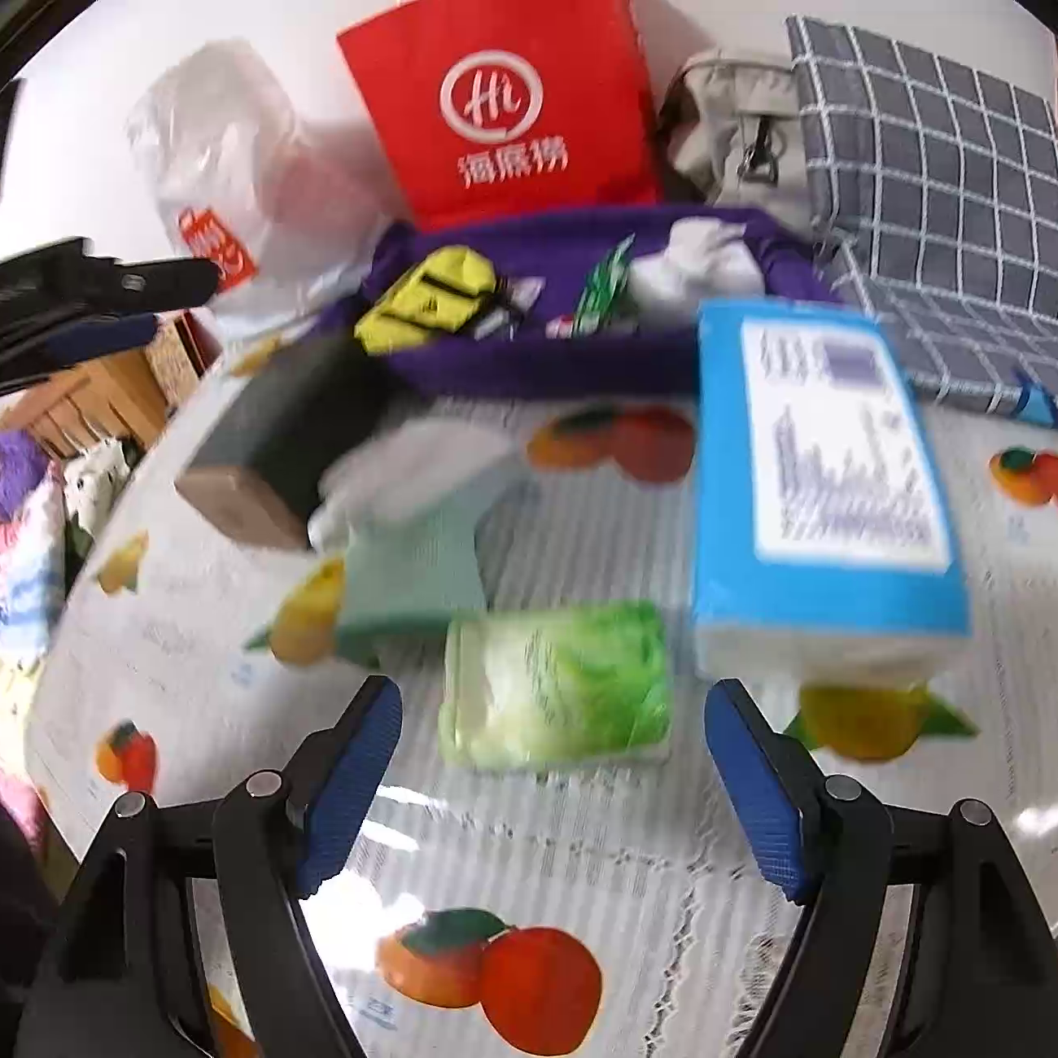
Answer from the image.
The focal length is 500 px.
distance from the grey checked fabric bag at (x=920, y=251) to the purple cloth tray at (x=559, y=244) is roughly twenty-nine centimetres
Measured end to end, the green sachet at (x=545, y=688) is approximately seven centimetres.
